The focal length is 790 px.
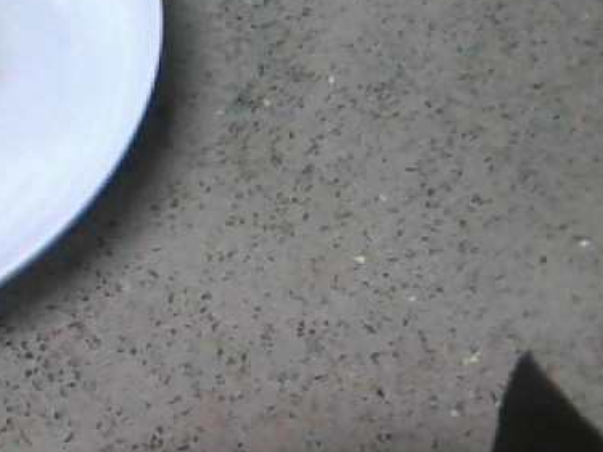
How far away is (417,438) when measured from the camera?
0.235 m

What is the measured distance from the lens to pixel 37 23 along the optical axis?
286 millimetres

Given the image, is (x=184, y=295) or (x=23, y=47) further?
(x=23, y=47)

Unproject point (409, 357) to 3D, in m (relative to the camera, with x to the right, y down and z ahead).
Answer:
(0.033, 0.040, 0.245)

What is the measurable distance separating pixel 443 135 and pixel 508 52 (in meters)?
0.045

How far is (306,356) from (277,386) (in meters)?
0.013

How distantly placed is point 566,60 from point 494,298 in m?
0.099

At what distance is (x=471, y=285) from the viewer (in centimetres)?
25.8

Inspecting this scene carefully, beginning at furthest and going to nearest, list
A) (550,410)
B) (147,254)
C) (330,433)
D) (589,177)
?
(589,177) → (147,254) → (330,433) → (550,410)

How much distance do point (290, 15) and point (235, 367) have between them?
137 mm

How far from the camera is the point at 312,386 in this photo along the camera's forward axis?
239 millimetres

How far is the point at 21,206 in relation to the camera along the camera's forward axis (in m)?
0.247

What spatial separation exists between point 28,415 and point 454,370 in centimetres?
12.9

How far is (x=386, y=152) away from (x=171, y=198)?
0.076 m

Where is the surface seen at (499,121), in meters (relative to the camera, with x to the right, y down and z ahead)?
(0.068, -0.036, 0.286)

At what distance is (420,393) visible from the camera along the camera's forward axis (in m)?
0.241

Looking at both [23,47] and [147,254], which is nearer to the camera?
[147,254]

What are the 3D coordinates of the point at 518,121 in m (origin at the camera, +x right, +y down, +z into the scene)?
(0.075, -0.036, 0.287)

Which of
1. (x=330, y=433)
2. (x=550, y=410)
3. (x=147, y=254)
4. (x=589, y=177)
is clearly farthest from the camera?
(x=589, y=177)

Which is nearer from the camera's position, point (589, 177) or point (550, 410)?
point (550, 410)

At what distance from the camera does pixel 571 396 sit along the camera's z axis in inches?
9.63

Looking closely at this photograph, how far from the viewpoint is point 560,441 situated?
0.324 feet

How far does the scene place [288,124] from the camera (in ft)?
0.916
